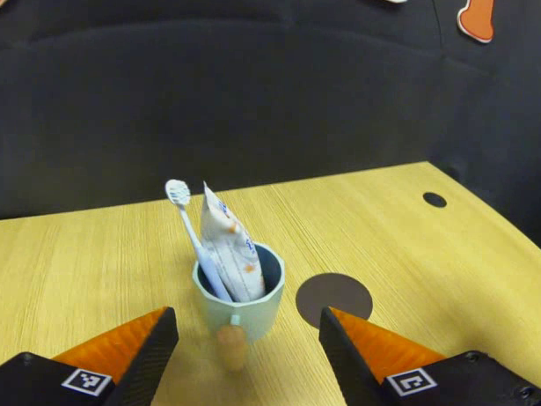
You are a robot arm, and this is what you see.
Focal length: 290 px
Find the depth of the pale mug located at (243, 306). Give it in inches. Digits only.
8.4
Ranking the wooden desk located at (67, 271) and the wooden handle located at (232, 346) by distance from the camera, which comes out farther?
wooden desk
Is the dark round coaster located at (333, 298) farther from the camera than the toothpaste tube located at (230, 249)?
Yep
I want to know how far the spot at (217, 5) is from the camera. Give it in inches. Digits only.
10.2
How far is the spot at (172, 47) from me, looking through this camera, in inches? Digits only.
11.2
